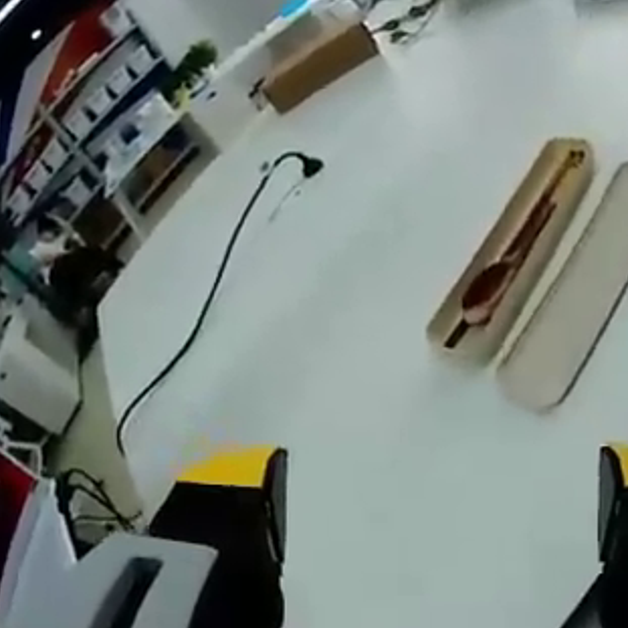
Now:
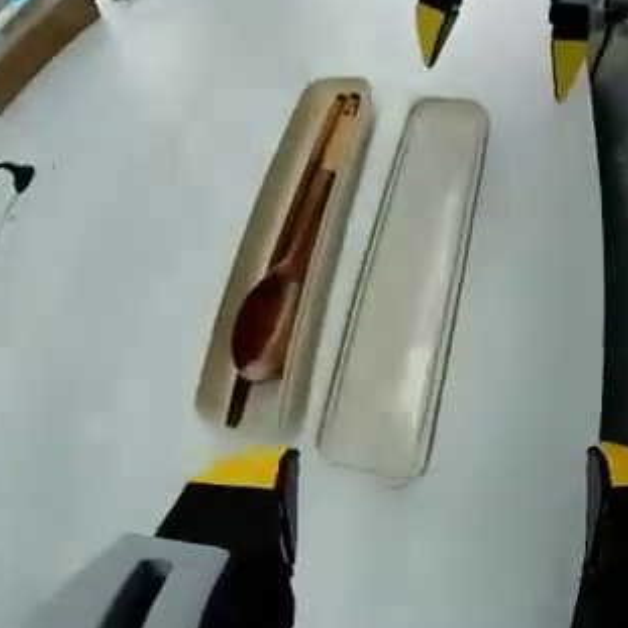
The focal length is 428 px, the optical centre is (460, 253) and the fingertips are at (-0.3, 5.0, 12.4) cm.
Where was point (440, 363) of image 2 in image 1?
[595, 335]
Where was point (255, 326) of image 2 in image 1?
[480, 292]
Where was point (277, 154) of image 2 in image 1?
[521, 186]
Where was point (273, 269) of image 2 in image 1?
[503, 259]
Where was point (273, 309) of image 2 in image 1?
[495, 284]
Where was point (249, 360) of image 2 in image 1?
[472, 309]
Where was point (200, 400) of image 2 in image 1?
[430, 329]
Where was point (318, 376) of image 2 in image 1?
[513, 331]
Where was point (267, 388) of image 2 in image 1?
[479, 329]
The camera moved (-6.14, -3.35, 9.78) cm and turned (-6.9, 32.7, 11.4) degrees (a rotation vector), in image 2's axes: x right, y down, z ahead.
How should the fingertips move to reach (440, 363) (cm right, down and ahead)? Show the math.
Match in image 1: (595, 335)
Lens distortion: too large to triangulate
Estimated depth ≈ 20.6 cm
Right of the camera = (x − centre x) × depth ÷ focal length = (440 − 460) × 20.6 ÷ 428 = -1.0 cm
Down from the camera = (y − centre y) × depth ÷ focal length = (363 − 253) × 20.6 ÷ 428 = 5.3 cm
Offset = (right, down, depth) − fingertips = (-1.0, 5.3, 20.6) − (-0.3, 5.0, 12.4) = (-0.7, 0.3, 8.2) cm
Would the fingertips close on that exact spot? no
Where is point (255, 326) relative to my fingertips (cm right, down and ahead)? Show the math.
Match in image 1: (480, 292)
Lens distortion: too large to triangulate
Estimated depth ≈ 19.7 cm
Right of the camera ≈ -10.4 cm
Down from the camera ≈ 3.7 cm
Offset = (right, down, depth) − fingertips = (-10.4, 3.7, 19.7) − (-0.3, 5.0, 12.4) = (-10.1, -1.3, 7.3) cm
Would the fingertips close on that exact spot? no
